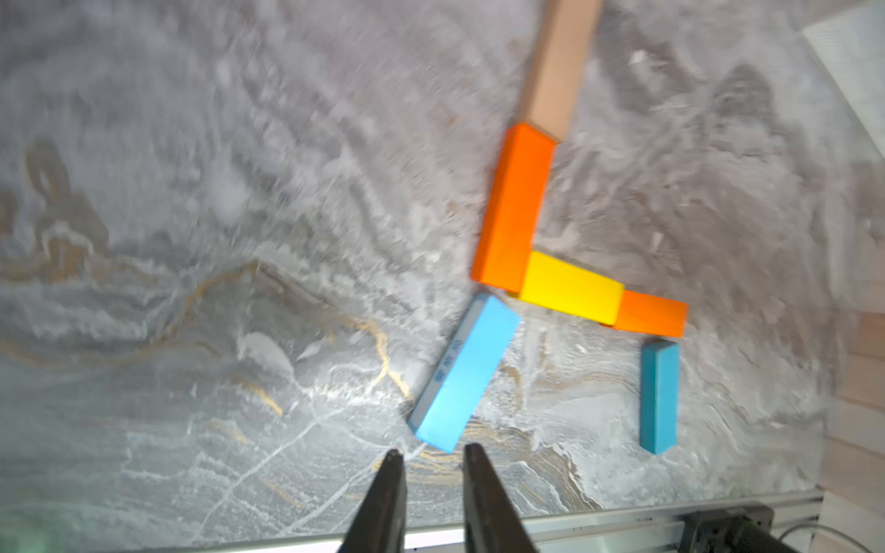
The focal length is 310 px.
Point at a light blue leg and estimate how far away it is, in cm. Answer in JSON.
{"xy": [464, 373], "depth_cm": 17.7}
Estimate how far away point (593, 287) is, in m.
0.211
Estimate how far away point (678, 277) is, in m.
0.275
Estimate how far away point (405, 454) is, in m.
0.183
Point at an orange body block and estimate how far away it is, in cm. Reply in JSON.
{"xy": [652, 314], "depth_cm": 24.2}
